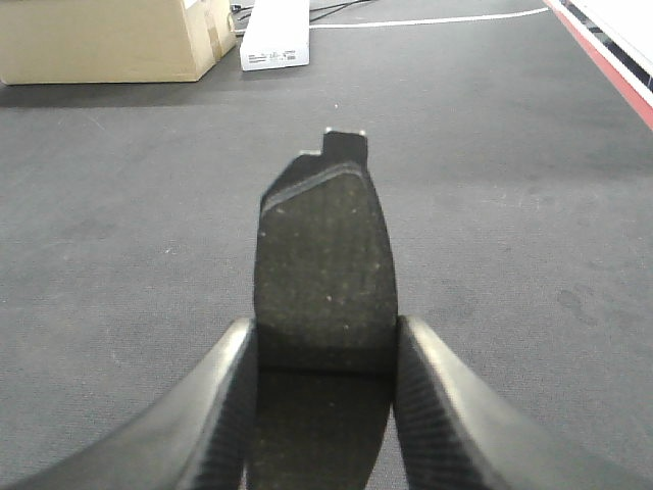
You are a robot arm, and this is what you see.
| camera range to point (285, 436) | 4.8 in |
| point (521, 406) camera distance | 15.0 in |
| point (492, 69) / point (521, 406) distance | 28.1 in |
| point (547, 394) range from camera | 15.2 in |
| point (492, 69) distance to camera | 36.7 in |
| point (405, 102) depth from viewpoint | 33.6 in |
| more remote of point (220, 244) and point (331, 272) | point (220, 244) |
